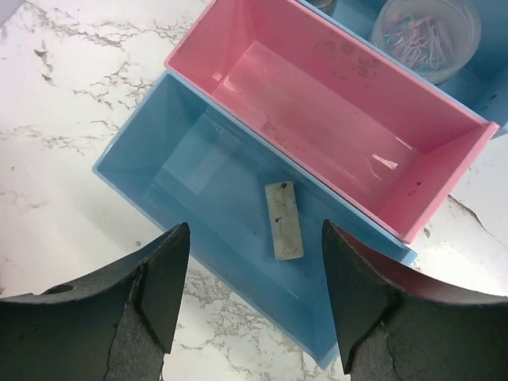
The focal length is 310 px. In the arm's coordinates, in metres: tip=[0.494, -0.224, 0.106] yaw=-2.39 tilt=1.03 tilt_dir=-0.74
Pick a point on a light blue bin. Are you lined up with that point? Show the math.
Light blue bin: at (182, 159)
Where the gripper would land if it went straight down: (270, 232)
Error right in the picture ≈ -0.068 m
Error up in the picture ≈ 0.057 m
Picture right, in the arm's axes = (cos(yaw), sin(yaw)) = (cos(-2.39), sin(-2.39)) = (-0.731, -0.683)
Picture up, in the arm's axes = (-sin(yaw), cos(yaw)) = (0.683, -0.731)
Move = error right * picture right + error up * picture up = -0.068 * (-0.731, -0.683) + 0.057 * (0.683, -0.731) = (0.089, 0.005) m
Target = tip + move = (0.494, -0.224) + (0.089, 0.005) = (0.583, -0.219) m
Length of the move = sqrt(0.089^2 + 0.005^2) = 0.089 m
Lined up (within 0.02 m)? 0.089 >= 0.02, so no
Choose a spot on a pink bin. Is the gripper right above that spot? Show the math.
Pink bin: at (386, 140)
Where the gripper would land if it went straight down: (270, 232)
Error right in the picture ≈ 0.086 m
Error up in the picture ≈ 0.066 m
Picture right, in the arm's axes = (cos(yaw), sin(yaw)) = (cos(-2.39), sin(-2.39)) = (-0.731, -0.683)
Picture up, in the arm's axes = (-sin(yaw), cos(yaw)) = (0.683, -0.731)
Move = error right * picture right + error up * picture up = 0.086 * (-0.731, -0.683) + 0.066 * (0.683, -0.731) = (-0.018, -0.107) m
Target = tip + move = (0.494, -0.224) + (-0.018, -0.107) = (0.476, -0.331) m
Length of the move = sqrt((-0.018)^2 + (-0.107)^2) = 0.109 m
Lined up (within 0.02 m)? 0.109 >= 0.02, so no
